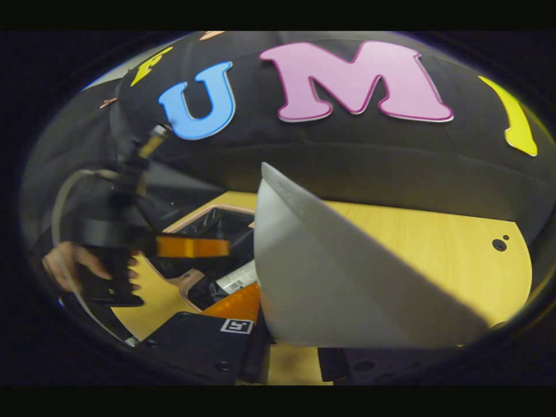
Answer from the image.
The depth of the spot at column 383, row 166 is 36 cm.
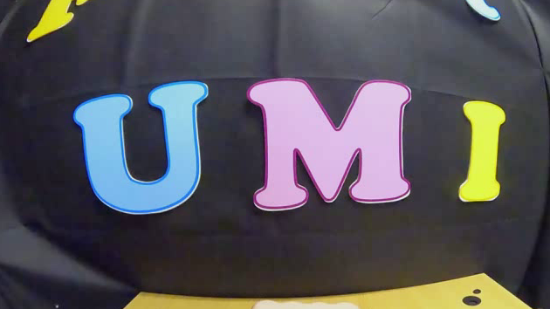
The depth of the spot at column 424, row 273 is 65 cm.
